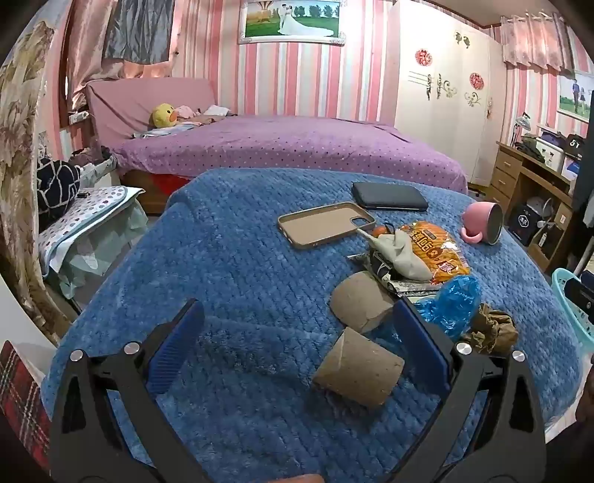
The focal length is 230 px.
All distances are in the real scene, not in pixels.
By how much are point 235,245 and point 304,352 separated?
16.7 cm

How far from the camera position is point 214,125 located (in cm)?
164.2

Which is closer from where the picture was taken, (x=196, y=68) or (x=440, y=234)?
(x=440, y=234)

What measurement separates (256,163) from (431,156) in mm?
894

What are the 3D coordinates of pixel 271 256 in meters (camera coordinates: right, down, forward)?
(-0.031, 0.024, 0.277)

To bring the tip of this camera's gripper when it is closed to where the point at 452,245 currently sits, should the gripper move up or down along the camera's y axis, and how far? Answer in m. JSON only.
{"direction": "up", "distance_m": 0.024}

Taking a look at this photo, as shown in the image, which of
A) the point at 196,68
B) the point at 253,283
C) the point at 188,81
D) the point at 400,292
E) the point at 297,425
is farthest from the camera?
the point at 196,68

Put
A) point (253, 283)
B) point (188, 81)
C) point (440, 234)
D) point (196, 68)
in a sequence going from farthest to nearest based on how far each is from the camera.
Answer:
point (196, 68) → point (188, 81) → point (440, 234) → point (253, 283)

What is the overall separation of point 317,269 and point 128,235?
63.0 centimetres

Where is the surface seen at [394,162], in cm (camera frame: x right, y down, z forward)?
(44.9, -34.2, 95.0)

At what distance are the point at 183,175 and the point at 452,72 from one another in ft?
9.009

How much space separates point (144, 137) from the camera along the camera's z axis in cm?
118.5

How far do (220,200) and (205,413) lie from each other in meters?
0.331

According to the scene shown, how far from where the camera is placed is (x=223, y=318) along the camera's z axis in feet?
0.650

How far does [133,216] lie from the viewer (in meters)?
0.578

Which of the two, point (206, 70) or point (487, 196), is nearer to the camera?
point (487, 196)

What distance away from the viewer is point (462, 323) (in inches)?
5.64

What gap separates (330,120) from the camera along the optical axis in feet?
6.803

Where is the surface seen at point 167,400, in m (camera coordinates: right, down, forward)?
(-0.100, 0.128, 0.123)

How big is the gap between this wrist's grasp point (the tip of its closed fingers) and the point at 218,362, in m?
0.096

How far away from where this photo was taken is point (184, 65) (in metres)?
1.803

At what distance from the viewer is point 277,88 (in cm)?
242.2

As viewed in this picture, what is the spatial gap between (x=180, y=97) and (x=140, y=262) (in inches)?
90.69

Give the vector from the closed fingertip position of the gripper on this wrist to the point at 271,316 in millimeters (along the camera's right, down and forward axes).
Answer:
(-23, 40, 75)

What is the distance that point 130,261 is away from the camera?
23.8 cm

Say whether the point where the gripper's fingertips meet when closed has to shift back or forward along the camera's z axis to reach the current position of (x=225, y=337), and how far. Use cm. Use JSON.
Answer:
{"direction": "forward", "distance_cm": 4.4}

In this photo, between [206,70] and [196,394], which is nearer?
[196,394]
